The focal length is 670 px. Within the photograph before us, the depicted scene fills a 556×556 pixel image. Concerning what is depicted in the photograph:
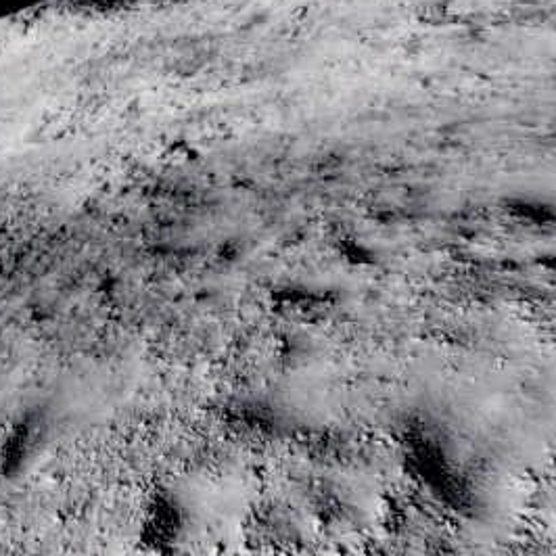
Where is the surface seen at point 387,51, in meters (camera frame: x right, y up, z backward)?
(3.38, 6.86, -20.54)

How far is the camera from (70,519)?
5049 millimetres

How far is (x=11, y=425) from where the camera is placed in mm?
6818

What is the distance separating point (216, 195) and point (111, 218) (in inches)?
97.3

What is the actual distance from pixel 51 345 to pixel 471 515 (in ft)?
20.1

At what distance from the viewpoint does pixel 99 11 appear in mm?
61569

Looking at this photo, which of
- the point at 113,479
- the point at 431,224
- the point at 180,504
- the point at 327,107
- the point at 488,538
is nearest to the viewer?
the point at 488,538

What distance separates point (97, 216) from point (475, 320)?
1064 centimetres

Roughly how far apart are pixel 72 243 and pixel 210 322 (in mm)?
6498

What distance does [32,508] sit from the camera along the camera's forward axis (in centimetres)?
535

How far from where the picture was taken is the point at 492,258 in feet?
21.6

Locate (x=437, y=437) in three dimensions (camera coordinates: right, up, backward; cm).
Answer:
(108, -108, -442)

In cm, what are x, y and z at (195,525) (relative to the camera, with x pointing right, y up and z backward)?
(-55, -169, -450)

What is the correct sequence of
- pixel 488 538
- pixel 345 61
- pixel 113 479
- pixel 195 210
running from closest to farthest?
pixel 488 538, pixel 113 479, pixel 195 210, pixel 345 61

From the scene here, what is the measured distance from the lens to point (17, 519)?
208 inches

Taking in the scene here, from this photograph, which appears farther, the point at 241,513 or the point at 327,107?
the point at 327,107

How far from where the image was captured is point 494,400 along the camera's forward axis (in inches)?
179

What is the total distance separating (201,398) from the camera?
5994mm

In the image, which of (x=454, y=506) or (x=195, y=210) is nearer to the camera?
(x=454, y=506)

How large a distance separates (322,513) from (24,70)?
52995 millimetres

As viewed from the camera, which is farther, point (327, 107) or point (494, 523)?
point (327, 107)

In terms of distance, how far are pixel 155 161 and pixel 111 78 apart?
19995 millimetres

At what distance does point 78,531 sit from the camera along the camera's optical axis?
488 centimetres
